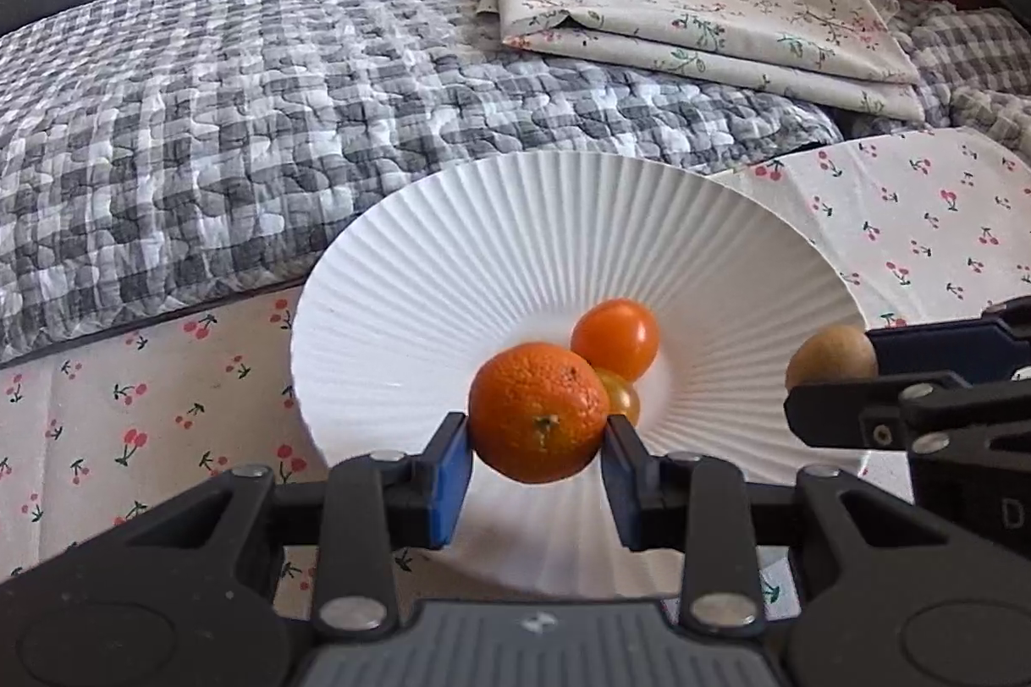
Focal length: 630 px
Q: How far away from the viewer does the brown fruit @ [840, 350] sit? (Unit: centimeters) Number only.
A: 15.9
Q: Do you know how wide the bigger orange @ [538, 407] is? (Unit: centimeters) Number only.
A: 3.3
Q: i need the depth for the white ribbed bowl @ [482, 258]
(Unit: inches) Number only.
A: 10.8
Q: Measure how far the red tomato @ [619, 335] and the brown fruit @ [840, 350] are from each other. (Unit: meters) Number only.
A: 0.091
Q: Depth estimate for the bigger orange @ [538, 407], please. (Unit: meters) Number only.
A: 0.143
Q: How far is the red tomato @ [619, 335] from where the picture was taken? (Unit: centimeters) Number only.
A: 23.3
